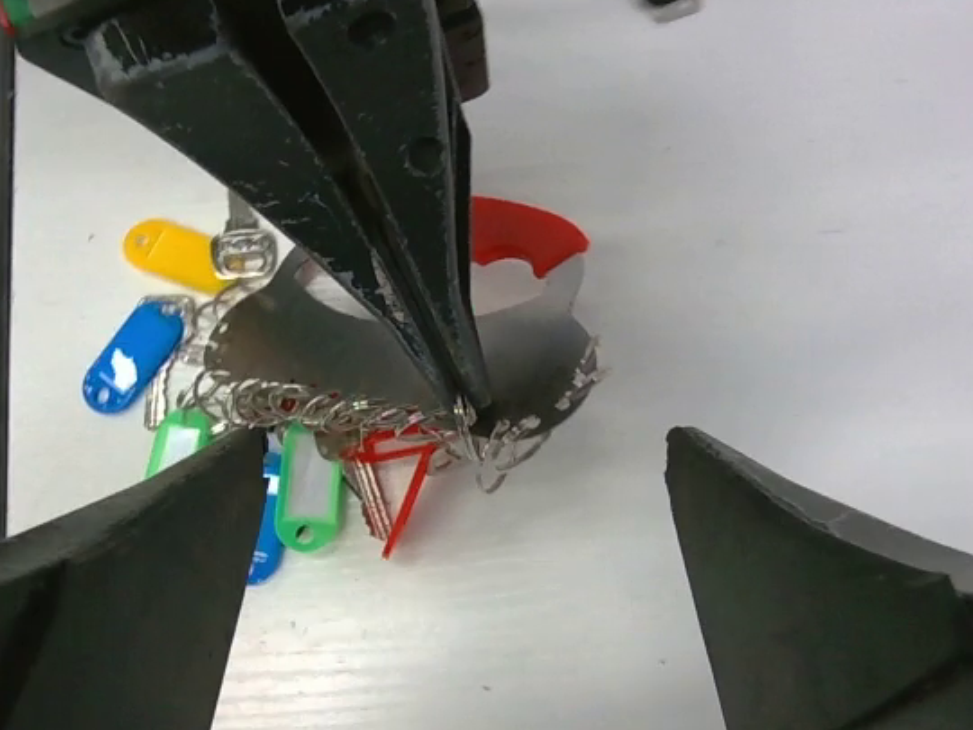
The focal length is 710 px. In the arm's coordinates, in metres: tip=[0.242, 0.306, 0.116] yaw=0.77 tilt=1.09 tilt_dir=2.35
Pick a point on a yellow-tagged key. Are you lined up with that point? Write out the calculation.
Yellow-tagged key: pixel (173, 251)
Spot straight below the gripper: (474, 468)
Gap right in the picture ~ -0.118 m
Gap up in the picture ~ 0.085 m
Picture right, in the arm's axes = (cos(yaw), sin(yaw)) = (cos(0.77), sin(0.77)) = (0.718, 0.696)
Picture up, in the arm's axes = (-sin(yaw), cos(yaw)) = (-0.696, 0.718)
Move = gap right * picture right + gap up * picture up = -0.118 * (0.718, 0.696) + 0.085 * (-0.696, 0.718) = (-0.144, -0.021) m
Goal = tip + move = (0.242, 0.306) + (-0.144, -0.021) = (0.098, 0.285) m
Distance to move = sqrt((-0.144)**2 + (-0.021)**2) = 0.146 m
Lined up (within 0.02 m)? 0.146 >= 0.02, so no
